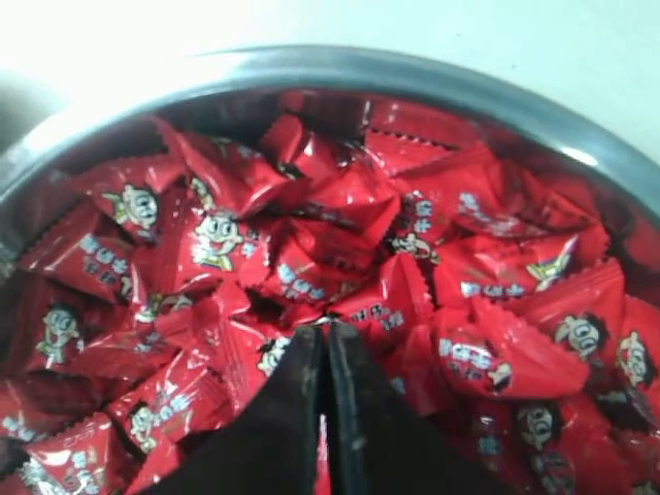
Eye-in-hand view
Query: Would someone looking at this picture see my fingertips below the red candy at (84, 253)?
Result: Yes.
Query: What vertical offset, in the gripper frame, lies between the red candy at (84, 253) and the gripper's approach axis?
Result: 0.7 inches up.
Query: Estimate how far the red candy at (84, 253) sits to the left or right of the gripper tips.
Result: 2.6 inches left.
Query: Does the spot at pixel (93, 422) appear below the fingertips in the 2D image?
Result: Yes.
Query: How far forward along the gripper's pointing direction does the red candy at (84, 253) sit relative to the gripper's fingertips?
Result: 1.0 inches.
